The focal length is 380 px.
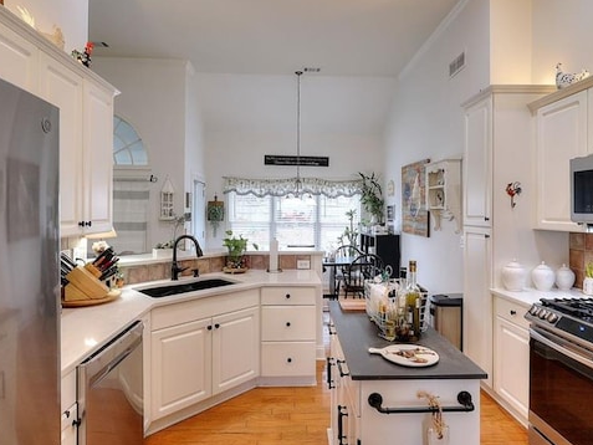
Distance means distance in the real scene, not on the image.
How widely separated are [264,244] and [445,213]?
3998 mm

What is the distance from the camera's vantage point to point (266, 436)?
2.60 m

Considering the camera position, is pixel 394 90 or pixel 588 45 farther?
pixel 394 90

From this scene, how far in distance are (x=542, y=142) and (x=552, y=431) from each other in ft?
6.33

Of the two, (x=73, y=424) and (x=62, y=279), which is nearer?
(x=73, y=424)

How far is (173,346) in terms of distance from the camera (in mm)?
2654

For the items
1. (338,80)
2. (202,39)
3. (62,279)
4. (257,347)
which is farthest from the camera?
(338,80)

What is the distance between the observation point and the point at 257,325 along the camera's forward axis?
3.28 m

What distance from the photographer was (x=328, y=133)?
7.22 metres

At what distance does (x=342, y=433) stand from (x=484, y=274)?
6.04ft

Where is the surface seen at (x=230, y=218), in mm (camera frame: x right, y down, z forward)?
(-1246, -85, 7222)

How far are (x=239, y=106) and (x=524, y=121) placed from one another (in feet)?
15.4

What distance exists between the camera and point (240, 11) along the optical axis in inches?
151

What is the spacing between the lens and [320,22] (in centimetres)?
405

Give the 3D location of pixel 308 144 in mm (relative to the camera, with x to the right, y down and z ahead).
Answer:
(242, -1484, 7222)

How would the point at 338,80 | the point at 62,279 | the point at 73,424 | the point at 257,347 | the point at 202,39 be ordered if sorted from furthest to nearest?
the point at 338,80, the point at 202,39, the point at 257,347, the point at 62,279, the point at 73,424

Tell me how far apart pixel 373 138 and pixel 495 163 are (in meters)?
4.48

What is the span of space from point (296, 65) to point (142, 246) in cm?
331

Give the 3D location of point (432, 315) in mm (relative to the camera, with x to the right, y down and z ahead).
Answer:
(1261, 860, 3528)

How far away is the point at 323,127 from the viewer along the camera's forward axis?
7078 mm

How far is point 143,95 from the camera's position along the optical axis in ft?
16.9

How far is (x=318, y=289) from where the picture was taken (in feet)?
11.2

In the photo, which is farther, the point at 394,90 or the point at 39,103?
the point at 394,90
